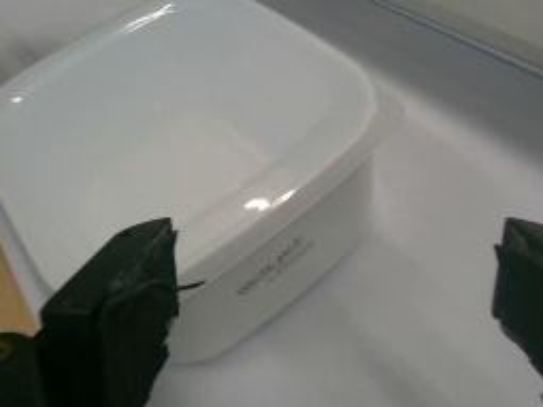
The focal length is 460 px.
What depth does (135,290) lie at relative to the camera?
76 mm

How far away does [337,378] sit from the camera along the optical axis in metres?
0.155

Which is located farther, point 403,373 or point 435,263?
point 435,263

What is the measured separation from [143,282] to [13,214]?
0.283 ft

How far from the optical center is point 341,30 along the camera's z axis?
10.49 inches

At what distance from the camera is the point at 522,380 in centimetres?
14.1

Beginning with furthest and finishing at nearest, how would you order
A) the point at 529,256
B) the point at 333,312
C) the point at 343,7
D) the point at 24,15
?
the point at 24,15
the point at 343,7
the point at 333,312
the point at 529,256

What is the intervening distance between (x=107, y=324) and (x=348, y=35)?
235 millimetres

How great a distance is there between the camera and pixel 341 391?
0.501 ft

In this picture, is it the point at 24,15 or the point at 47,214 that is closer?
the point at 47,214

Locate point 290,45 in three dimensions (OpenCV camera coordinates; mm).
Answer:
(7, -53, 158)

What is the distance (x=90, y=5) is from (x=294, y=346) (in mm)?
301

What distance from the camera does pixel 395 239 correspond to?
18.1cm

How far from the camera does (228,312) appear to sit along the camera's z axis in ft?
0.553

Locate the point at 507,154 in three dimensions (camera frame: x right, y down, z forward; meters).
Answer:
(0.101, -0.021, 0.192)

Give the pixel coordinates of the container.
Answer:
(188, 148)

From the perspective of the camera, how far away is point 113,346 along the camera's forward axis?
2.70 inches

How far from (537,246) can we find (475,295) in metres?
0.088
